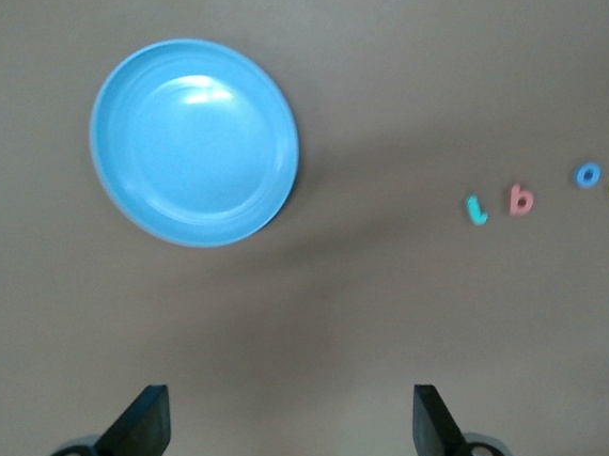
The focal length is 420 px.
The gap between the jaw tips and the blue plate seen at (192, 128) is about 318 millimeters.
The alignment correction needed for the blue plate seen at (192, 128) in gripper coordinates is 114 millimeters to the left and 148 millimeters up.
